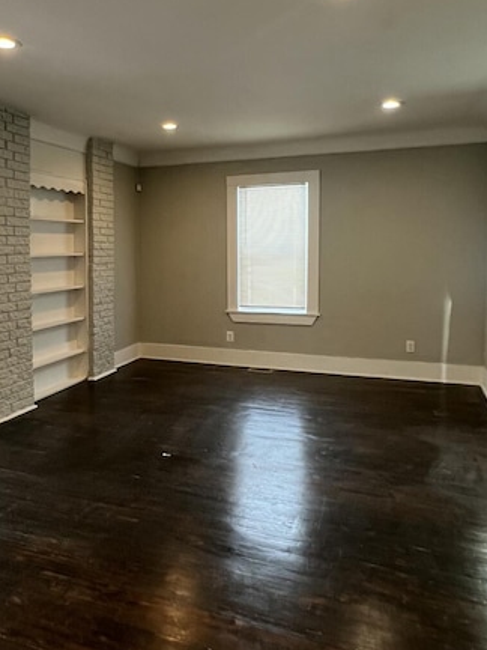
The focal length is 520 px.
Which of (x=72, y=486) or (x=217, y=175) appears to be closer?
(x=72, y=486)

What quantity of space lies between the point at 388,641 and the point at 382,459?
1.77 metres

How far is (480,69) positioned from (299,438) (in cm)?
289

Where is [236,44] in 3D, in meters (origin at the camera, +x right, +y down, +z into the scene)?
(-0.05, -1.63, 2.90)

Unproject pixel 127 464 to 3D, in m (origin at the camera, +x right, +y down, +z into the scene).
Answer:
(-0.83, 0.94, 3.61)

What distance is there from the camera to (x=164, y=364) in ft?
21.8

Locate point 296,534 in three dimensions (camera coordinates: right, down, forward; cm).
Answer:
(25, 107, 285)

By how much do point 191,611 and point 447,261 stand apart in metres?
4.71

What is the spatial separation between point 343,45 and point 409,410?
322 centimetres

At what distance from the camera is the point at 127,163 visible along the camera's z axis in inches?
247

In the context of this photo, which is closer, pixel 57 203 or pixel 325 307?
pixel 57 203

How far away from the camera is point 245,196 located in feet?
20.9

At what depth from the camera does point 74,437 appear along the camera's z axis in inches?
160

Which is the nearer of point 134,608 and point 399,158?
point 134,608

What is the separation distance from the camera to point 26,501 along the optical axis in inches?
119

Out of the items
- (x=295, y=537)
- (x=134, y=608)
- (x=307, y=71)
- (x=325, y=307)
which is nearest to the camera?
(x=134, y=608)

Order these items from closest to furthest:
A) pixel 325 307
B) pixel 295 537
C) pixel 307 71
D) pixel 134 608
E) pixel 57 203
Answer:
pixel 134 608
pixel 295 537
pixel 307 71
pixel 57 203
pixel 325 307

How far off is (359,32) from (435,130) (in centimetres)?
309

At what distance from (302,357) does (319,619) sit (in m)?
4.29

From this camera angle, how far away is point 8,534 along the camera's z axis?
8.77 feet

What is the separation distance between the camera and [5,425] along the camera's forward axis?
4251 mm

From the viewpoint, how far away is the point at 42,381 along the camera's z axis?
5179mm

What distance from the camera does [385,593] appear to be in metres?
2.42
